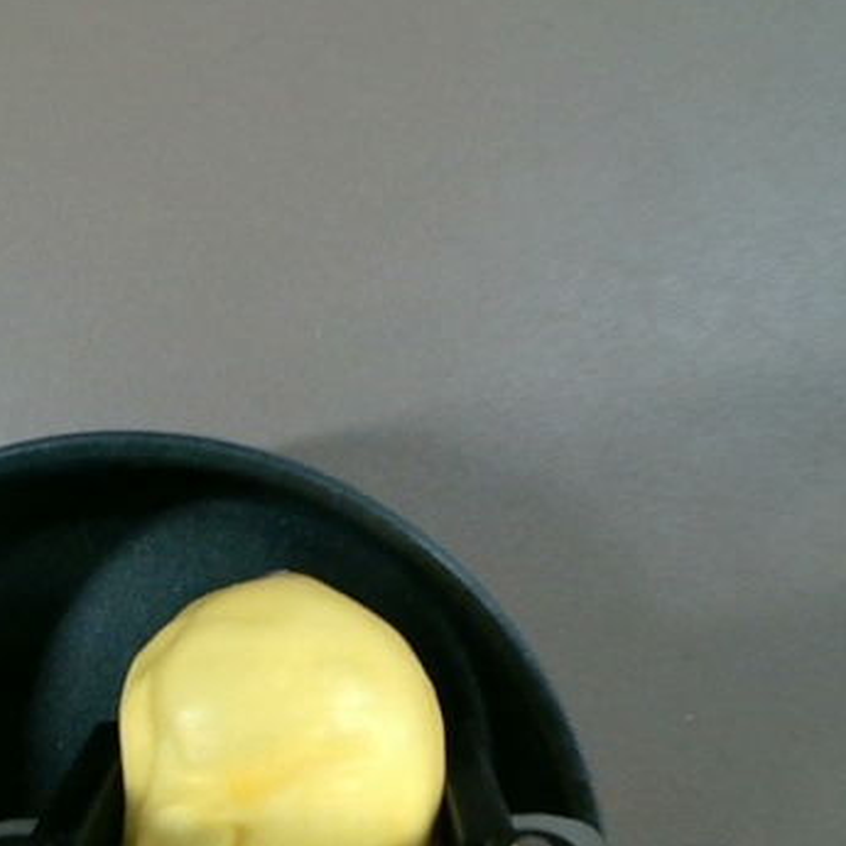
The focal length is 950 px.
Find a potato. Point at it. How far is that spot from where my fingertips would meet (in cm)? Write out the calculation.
Where the fingertips would meet: pixel (286, 766), depth ≈ 16.4 cm
Potato: pixel (275, 798), depth ≈ 12.5 cm
Ahead = object depth − fingertip depth = 12.5 − 16.4 = -3.9 cm
Right of the fingertips ≈ 0.1 cm
Down from the fingertips ≈ -1.0 cm
Distance = √(ahead² + right² + down²) = √((-3.9)² + 0.1² + (-1.0)²) = 4.0 cm
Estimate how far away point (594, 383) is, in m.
0.251
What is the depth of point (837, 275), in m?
0.252
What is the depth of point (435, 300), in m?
0.253
